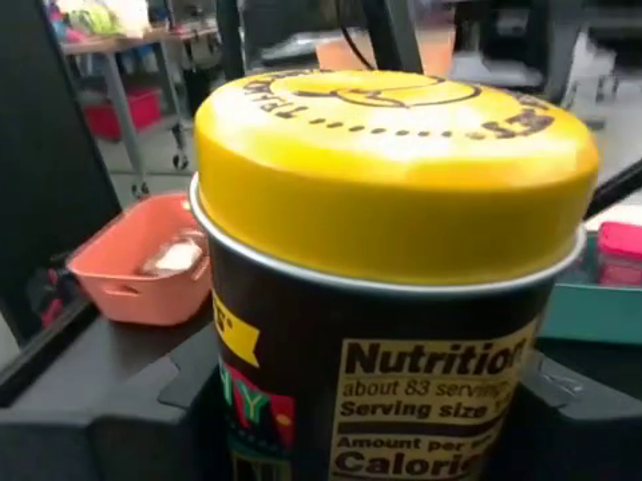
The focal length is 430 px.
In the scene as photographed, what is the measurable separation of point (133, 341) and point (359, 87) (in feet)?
1.567

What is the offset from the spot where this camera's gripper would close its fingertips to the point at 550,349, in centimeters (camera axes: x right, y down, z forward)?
(21.5, 8.5, 31.3)

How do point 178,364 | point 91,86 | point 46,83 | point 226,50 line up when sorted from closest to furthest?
point 178,364 → point 226,50 → point 46,83 → point 91,86

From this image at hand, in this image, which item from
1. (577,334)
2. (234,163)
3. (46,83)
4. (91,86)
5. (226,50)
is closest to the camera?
(234,163)

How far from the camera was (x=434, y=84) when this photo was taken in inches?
2.73

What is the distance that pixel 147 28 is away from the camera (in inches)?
108.23

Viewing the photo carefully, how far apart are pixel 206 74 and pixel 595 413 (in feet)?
13.100

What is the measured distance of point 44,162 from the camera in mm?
1483

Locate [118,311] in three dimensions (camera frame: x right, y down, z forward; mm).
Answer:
(-230, 81, 480)

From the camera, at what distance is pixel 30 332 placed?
1562 millimetres

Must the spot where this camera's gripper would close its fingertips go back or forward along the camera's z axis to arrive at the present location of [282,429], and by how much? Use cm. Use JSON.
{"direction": "back", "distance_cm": 4.8}

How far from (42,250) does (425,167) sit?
1.808 metres

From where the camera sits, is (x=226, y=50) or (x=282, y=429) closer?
(x=282, y=429)

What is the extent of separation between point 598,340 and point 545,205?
454mm

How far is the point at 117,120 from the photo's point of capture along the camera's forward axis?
2.682 m

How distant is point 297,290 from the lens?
0.050m

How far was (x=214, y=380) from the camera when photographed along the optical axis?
6.7 centimetres

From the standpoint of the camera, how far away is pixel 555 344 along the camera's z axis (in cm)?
42.9

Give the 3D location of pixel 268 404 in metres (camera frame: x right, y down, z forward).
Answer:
(-0.008, 0.023, 0.061)

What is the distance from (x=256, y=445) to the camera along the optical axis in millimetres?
66

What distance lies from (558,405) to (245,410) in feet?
0.144

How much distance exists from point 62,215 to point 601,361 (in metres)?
1.698

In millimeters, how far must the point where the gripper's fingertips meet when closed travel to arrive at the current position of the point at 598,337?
407

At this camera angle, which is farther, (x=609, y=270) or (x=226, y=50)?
(x=226, y=50)

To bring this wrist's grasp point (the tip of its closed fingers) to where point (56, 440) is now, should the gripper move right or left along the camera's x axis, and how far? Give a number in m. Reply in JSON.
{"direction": "left", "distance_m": 0.027}

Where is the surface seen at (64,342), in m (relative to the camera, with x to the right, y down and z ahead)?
(-0.290, 0.116, 0.473)

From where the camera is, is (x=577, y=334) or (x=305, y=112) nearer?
(x=305, y=112)
